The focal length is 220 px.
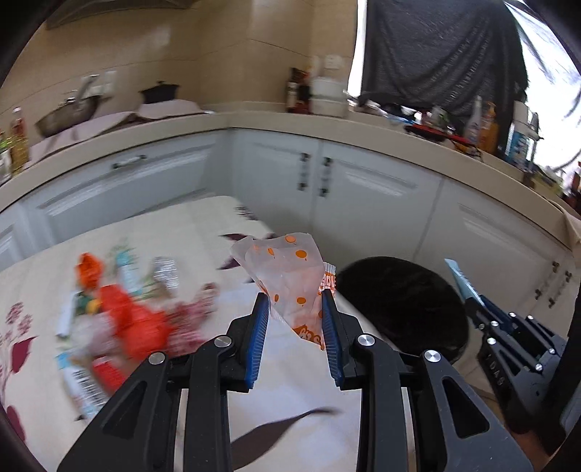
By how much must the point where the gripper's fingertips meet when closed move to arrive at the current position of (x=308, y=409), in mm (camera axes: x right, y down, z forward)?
(12, 99, 13)

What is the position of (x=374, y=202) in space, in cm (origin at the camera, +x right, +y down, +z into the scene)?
(21.5, -11.1, 56.3)

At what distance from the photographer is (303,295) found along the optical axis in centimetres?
12.2

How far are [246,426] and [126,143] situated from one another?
701mm

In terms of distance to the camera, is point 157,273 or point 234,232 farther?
point 234,232

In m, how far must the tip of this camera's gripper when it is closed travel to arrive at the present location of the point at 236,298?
0.127

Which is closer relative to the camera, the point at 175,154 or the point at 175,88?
the point at 175,154

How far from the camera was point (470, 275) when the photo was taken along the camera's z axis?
0.449 meters

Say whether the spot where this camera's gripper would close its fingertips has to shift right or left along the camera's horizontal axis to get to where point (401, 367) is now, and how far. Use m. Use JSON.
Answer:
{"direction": "right", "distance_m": 0.038}

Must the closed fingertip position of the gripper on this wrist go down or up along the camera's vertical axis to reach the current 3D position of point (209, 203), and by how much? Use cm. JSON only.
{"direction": "up", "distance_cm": 12.0}

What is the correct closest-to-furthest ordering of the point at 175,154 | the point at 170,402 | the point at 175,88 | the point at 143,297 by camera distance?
the point at 170,402 → the point at 143,297 → the point at 175,154 → the point at 175,88

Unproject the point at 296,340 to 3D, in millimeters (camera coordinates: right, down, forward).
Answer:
(2, 93, 201)

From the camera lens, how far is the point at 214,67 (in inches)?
31.55

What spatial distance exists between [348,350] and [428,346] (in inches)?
16.30

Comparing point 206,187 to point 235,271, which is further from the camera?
point 206,187

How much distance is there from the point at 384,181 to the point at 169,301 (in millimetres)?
528

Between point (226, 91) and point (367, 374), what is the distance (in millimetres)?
1126

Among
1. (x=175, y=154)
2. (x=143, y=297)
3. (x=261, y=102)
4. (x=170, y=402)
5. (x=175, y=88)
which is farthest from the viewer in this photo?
(x=261, y=102)

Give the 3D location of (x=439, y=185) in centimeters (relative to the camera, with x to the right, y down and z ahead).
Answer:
(34.3, -13.7, 43.2)

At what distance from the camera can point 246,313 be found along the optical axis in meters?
0.224

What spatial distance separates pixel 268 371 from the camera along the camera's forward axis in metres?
0.172

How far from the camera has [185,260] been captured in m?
0.282

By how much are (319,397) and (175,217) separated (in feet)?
1.233

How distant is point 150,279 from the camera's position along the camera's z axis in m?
0.245

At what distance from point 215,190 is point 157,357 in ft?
2.822

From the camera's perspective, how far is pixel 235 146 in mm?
793

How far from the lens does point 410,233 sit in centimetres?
53.2
